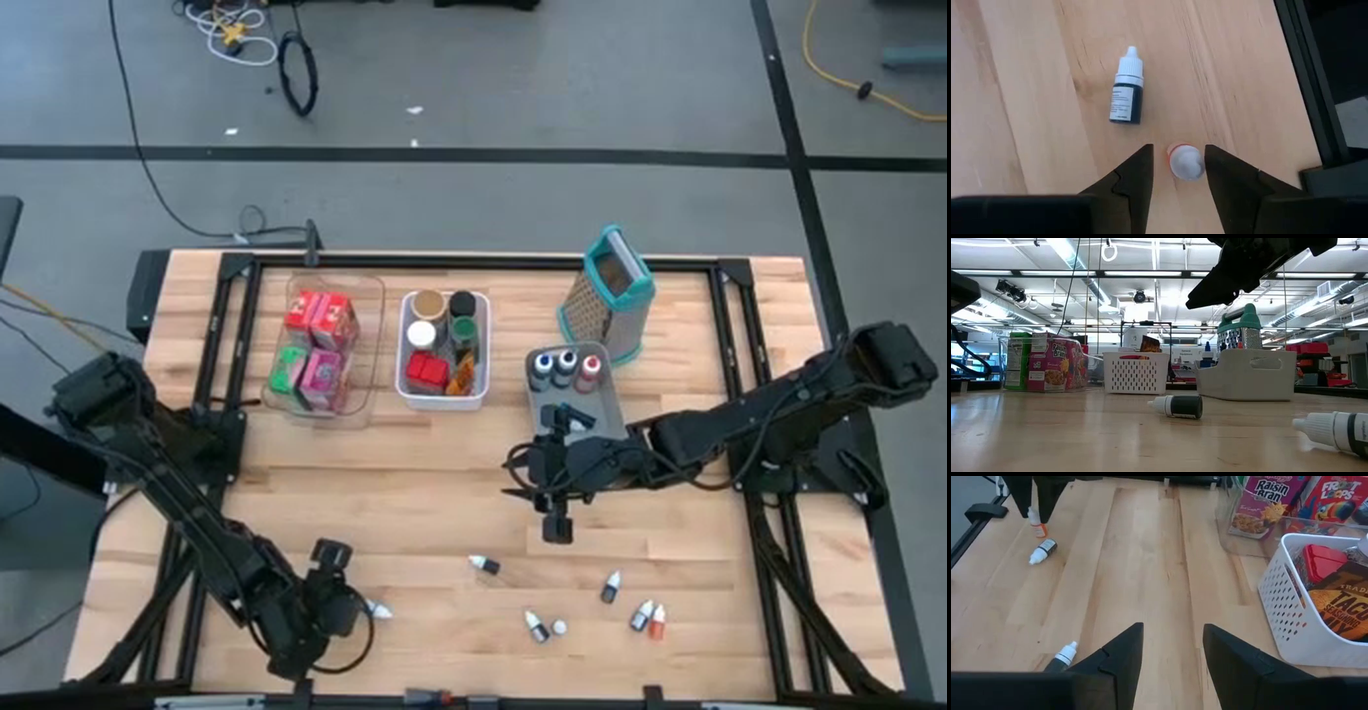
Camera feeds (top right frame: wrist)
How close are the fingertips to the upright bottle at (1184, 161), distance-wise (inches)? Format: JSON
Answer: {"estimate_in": 0.3}
